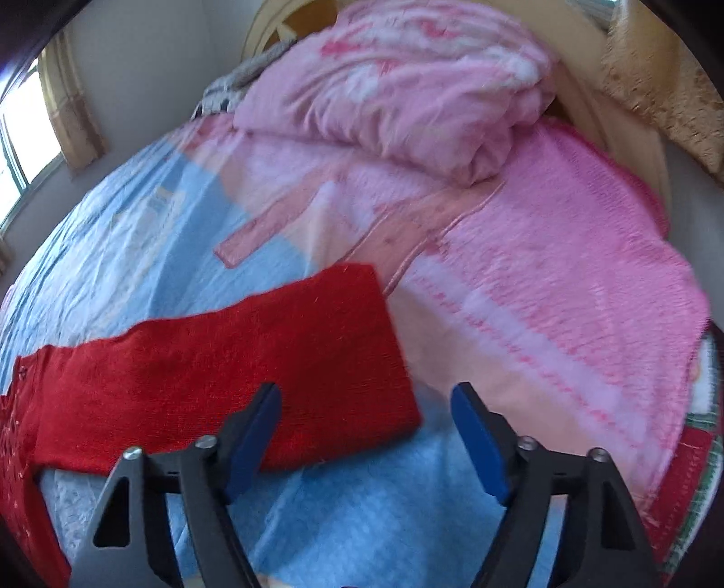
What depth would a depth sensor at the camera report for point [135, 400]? approx. 132 millimetres
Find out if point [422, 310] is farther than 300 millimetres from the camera no
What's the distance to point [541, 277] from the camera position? approx. 158 millimetres
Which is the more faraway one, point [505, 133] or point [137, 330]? point [505, 133]
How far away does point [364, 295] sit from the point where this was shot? approx. 152 millimetres
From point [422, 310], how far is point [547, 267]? approx. 99 millimetres
